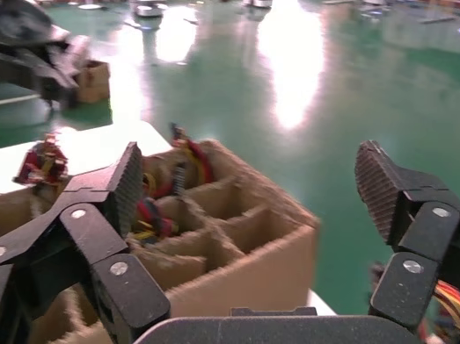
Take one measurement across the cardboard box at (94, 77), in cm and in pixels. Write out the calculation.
True size ≈ 35.8 cm
Endpoints: (94, 60), (94, 102)
Size in pixels = 102 - 60 = 42 px
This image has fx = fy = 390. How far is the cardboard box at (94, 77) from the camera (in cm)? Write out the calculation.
Distance from the camera = focal length × true size / size in pixels = 390 × 35.8 / 42 = 332.4 cm
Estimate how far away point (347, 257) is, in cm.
190.2
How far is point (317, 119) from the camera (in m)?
3.222
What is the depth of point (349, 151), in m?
2.803
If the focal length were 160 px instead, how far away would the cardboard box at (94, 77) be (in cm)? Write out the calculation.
Distance from the camera = focal length × true size / size in pixels = 160 × 35.8 / 42 = 136.4 cm
